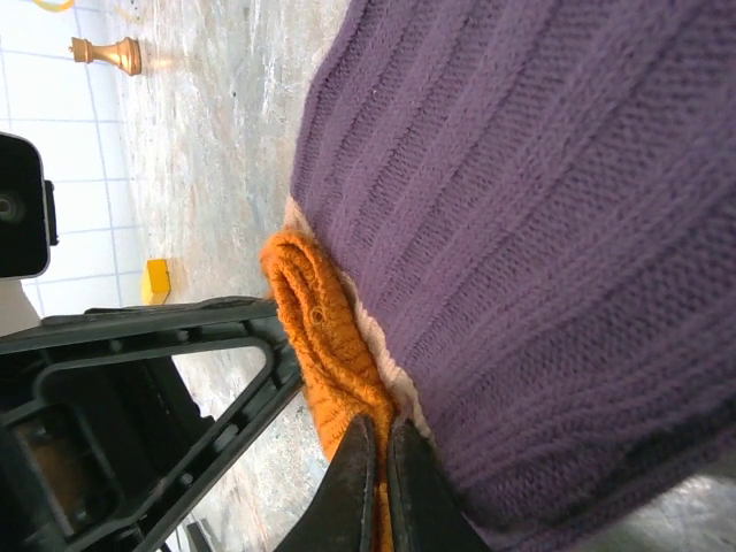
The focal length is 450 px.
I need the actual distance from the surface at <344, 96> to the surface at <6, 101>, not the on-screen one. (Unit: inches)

Close to 27.6 inches.

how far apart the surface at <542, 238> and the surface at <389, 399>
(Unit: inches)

That's roughly 1.9 inches.

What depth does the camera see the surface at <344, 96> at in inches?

I'd estimate 3.8 inches.

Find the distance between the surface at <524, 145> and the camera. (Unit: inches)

2.4 inches.

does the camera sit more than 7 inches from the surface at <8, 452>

No.

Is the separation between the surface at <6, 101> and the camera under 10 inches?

No.

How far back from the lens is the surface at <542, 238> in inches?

I'd say 2.4 inches.

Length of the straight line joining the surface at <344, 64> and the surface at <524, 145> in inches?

Somewhere around 2.1 inches.

